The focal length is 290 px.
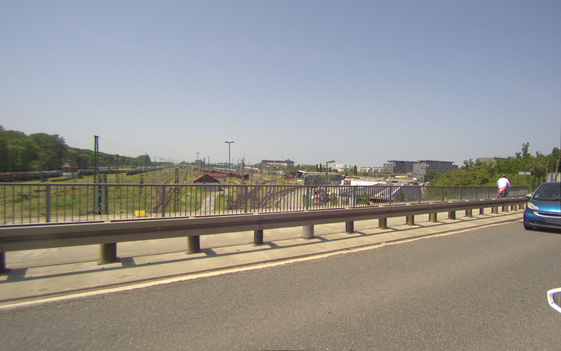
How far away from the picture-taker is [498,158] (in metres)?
76.2

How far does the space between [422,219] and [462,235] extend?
1732mm

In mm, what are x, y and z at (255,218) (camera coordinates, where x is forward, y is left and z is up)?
(5644, 533, -765)

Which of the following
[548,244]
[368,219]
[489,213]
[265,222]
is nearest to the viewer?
[265,222]

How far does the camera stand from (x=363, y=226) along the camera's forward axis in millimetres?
7812

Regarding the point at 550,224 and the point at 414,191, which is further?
the point at 414,191

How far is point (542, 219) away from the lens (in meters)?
9.46

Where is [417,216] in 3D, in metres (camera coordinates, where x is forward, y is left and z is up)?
(9.98, -4.67, -1.31)

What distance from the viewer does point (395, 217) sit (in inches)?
381

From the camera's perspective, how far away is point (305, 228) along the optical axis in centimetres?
654

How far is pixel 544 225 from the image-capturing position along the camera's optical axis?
383 inches

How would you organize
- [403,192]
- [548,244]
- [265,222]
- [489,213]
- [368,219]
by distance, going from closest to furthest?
[265,222]
[548,244]
[368,219]
[489,213]
[403,192]

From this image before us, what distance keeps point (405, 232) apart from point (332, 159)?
57.1 ft

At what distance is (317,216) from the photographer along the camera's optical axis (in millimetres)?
6529

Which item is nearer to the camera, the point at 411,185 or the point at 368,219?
the point at 368,219

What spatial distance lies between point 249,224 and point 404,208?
16.4 feet

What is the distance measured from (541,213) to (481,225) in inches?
82.0

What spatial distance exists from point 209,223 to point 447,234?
251 inches

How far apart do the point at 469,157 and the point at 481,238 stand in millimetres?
68057

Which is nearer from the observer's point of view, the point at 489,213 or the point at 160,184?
the point at 160,184

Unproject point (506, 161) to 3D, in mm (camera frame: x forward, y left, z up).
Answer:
(63967, -49739, 3415)

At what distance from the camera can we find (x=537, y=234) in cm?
795

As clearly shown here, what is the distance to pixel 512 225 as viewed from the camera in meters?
9.66
